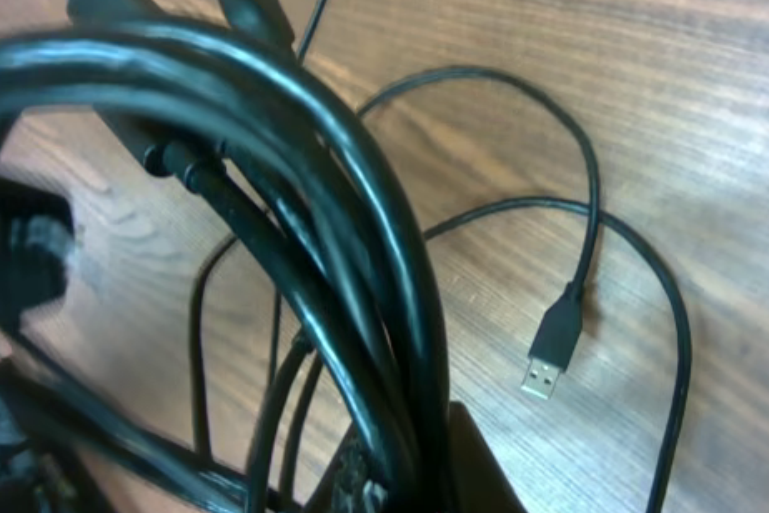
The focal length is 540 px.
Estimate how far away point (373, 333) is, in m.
0.075
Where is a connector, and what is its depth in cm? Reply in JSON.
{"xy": [561, 322], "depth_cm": 24.1}
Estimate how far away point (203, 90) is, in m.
0.073
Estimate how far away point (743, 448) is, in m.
0.208
